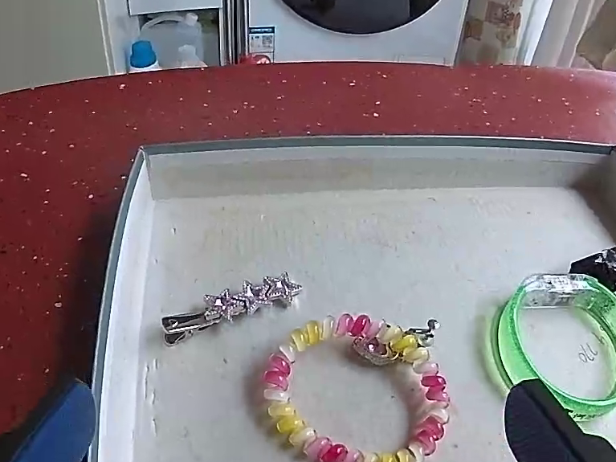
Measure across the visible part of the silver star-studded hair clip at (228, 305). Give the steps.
Physical size ≈ 6.3 cm
Endpoints: (162, 328), (297, 283)
Size in pixels = √((297 − 162)² + (328 − 283)²) = 142 px
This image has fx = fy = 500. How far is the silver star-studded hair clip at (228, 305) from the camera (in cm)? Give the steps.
Distance = focal length × physical size / size in pixels = 500 × 6.3 / 142 = 22.2 cm
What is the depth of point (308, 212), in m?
0.26
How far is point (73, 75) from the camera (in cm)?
84.7
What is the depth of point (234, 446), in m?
0.17
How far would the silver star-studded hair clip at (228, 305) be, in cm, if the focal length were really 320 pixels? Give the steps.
Distance = focal length × physical size / size in pixels = 320 × 6.3 / 142 = 14.2 cm
